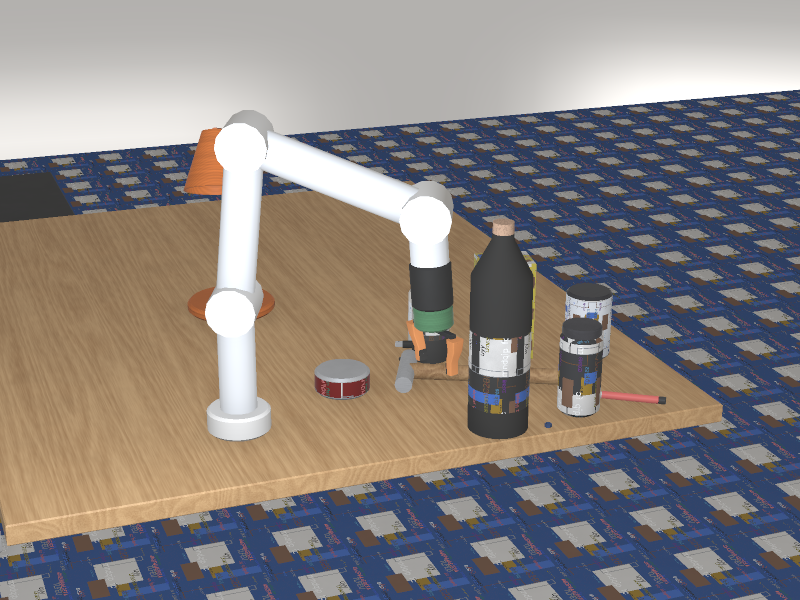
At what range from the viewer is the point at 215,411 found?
2073 mm

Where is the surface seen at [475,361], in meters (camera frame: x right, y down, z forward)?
(0.106, 0.087, 2.050)

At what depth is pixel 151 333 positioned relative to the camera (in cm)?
244.2

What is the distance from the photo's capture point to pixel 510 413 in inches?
81.12

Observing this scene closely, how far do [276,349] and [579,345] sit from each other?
54.2 centimetres

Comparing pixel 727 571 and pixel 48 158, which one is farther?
pixel 48 158

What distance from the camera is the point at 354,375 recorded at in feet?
7.199

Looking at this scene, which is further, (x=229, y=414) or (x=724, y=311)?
(x=724, y=311)

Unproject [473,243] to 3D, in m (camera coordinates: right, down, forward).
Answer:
(0.146, -0.112, 2.893)

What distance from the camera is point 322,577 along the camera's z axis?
315.7cm

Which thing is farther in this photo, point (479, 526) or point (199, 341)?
point (479, 526)

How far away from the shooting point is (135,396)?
7.232ft

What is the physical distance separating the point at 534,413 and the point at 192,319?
2.200 ft

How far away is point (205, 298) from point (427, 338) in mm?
456

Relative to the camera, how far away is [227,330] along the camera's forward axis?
2.006m

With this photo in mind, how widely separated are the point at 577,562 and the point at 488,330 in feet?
4.411

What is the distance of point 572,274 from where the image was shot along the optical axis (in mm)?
4988
